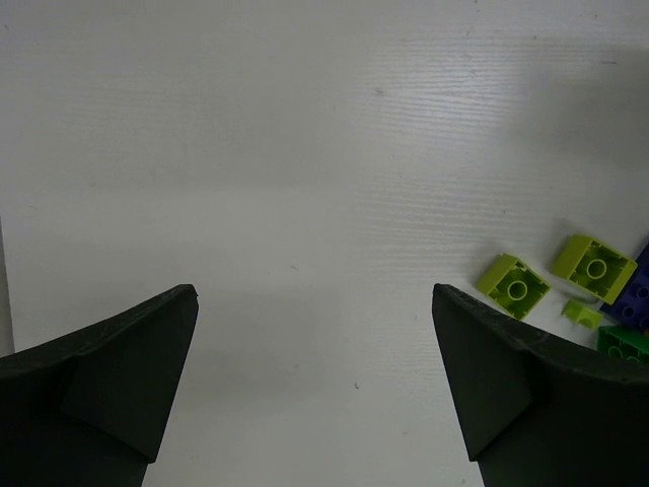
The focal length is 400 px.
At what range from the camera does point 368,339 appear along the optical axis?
0.927ft

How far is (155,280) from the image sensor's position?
0.890 ft

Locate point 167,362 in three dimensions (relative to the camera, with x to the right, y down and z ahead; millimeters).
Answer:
(-51, 36, 125)

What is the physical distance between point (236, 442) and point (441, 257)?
0.203m

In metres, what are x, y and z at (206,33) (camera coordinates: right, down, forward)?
(-0.076, -0.134, 0.245)

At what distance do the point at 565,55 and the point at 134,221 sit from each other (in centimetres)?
30.2

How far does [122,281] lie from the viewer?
0.889 ft

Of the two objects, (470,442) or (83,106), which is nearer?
(470,442)

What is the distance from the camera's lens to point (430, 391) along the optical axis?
0.291 m

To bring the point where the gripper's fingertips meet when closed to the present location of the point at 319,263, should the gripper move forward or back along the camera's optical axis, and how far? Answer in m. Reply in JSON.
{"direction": "forward", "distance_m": 0.123}

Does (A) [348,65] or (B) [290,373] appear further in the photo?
(B) [290,373]

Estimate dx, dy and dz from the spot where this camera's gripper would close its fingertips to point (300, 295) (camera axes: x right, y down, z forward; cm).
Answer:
(-1.3, 1.6, 12.6)

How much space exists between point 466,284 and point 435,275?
2.4 cm

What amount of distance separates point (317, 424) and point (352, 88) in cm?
23.7

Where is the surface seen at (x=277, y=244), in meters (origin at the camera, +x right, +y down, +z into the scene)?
(-0.034, -0.004, 0.269)

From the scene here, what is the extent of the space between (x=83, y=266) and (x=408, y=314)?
226 mm

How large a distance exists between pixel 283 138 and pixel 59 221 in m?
0.160

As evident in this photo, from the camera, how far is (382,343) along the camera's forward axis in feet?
0.929

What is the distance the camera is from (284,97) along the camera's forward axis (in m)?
0.253

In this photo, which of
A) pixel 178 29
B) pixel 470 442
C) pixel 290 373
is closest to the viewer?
pixel 470 442

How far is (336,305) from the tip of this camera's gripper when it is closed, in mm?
131

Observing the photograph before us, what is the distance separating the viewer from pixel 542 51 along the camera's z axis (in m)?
0.252

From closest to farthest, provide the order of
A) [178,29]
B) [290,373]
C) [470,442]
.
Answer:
[470,442], [178,29], [290,373]

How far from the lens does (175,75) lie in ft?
0.817

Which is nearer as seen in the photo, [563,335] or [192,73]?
[192,73]

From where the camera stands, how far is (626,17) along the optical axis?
0.250 m

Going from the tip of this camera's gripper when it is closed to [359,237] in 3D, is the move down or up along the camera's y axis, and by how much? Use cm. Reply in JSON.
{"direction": "up", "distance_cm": 2.4}
